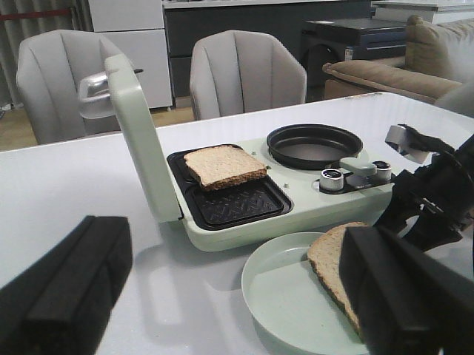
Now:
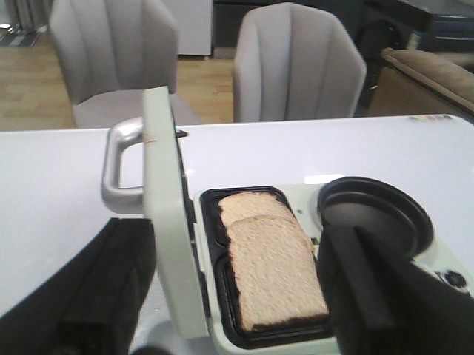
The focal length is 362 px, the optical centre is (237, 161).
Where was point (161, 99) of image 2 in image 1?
[118, 57]
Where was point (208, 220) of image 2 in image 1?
[176, 169]
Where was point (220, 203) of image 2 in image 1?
[185, 157]
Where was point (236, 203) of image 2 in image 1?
[199, 155]
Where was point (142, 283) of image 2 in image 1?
on the gripper
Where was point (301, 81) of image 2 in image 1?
[253, 95]
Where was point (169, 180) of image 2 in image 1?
[128, 79]
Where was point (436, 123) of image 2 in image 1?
[368, 97]
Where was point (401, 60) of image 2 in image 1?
[340, 70]
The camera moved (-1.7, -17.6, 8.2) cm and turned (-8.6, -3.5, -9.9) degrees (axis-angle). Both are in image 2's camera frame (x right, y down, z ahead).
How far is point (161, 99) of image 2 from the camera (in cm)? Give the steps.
In image 1: (118, 57)
Lens distortion: small
With the camera's turn undone = (118, 57) rotated by (8.6, 3.5, 9.9) degrees = (161, -21)
Disparity in y = -21 - 99 = -120 px
Pixels from centre = -21 - 161 = -182 px
Depth = (focal length * move down - pixels from centre * move ahead) / disparity = (362 * (-17.6) - (-182) * 8.2) / (-120) = (-6371.2 - (-1492.4)) / (-120) = -4878.8 / (-120) = 40.7 cm
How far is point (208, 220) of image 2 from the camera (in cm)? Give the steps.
In image 1: (176, 169)
Lens distortion: small
With the camera's turn undone = (176, 169) rotated by (8.6, 3.5, 9.9) degrees = (202, 106)
Disparity in y = 106 - 220 = -114 px
Pixels from centre = 106 - 161 = -55 px
Depth = (focal length * move down - pixels from centre * move ahead) / disparity = (362 * (-17.6) - (-55) * 8.2) / (-114) = (-6371.2 - (-451)) / (-114) = -5920.2 / (-114) = 51.9 cm
